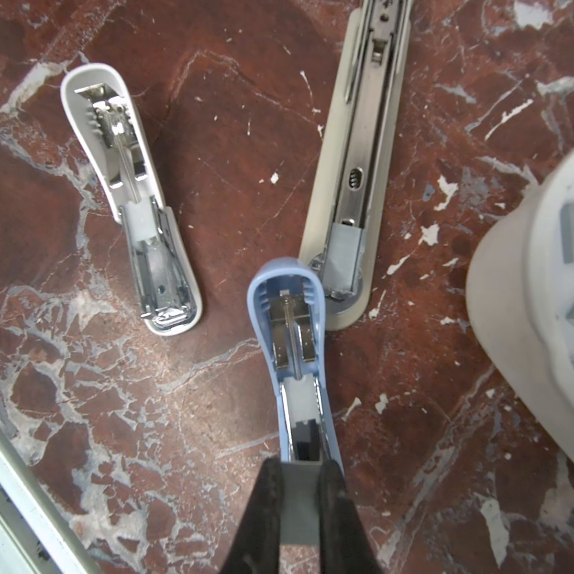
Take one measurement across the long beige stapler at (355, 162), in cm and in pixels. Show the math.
Actual span ≈ 3.5 cm
Endpoints: (319, 156), (389, 168)
Span in the image = √((389 - 319)² + (168 - 156)²) = 71 px
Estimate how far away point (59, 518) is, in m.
0.154
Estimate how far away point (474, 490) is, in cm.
15.1
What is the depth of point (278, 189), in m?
0.166
